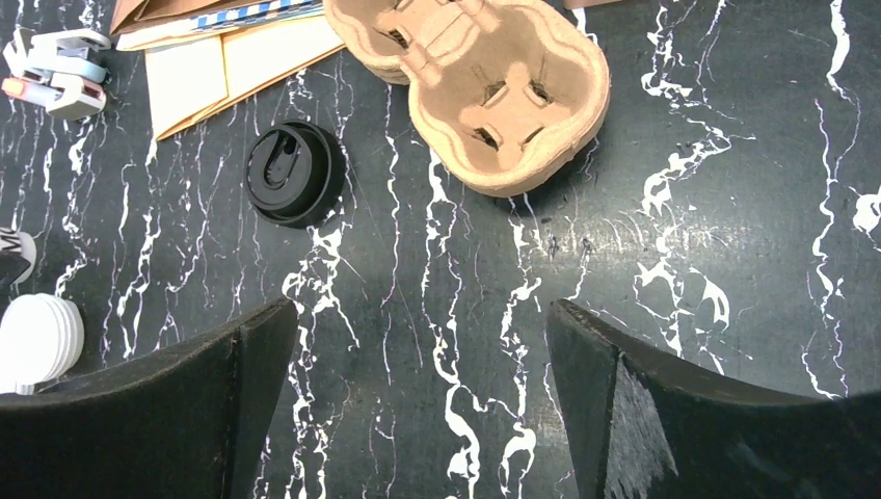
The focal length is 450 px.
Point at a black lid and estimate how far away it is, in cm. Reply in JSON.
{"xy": [295, 168], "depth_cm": 35.4}
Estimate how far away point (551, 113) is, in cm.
29.2
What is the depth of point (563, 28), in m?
0.252
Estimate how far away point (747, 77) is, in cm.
27.2
